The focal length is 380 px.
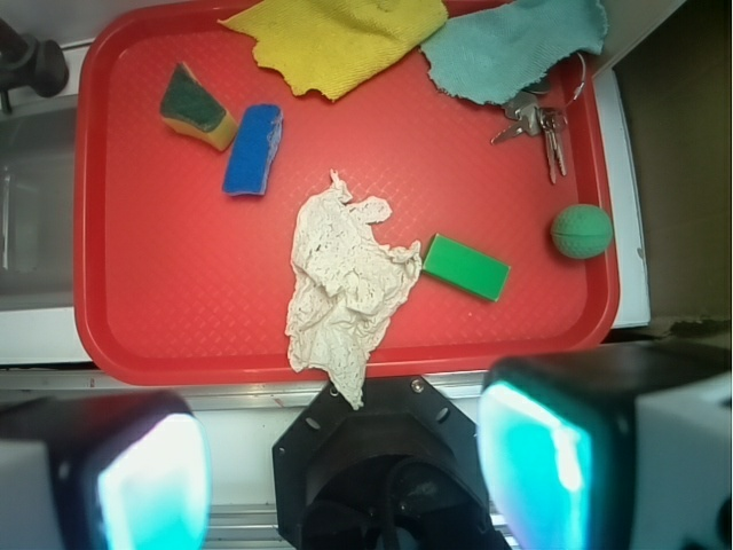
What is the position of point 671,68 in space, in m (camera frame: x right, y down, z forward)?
(0.245, -0.161, 0.254)

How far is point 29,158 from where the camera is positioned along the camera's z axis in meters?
0.291

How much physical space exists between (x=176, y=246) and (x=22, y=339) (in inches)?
5.90

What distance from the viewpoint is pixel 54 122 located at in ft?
0.962

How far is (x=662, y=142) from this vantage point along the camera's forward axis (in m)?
0.274

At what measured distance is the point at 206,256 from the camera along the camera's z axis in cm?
28.6

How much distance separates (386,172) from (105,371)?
258mm

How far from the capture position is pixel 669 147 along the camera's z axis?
26.8 centimetres

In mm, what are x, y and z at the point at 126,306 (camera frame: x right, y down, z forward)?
(-169, 20, 282)

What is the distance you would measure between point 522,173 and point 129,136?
1.031 ft

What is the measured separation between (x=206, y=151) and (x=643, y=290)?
371 millimetres

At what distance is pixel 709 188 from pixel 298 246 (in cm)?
29.4

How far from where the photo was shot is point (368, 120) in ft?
0.968

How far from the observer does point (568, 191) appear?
296 millimetres

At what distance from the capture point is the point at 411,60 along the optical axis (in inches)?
11.81

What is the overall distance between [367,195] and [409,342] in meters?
0.116

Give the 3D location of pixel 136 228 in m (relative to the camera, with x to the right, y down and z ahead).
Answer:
(-0.163, -0.040, 0.286)

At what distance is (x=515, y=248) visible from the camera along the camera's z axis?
29.1cm
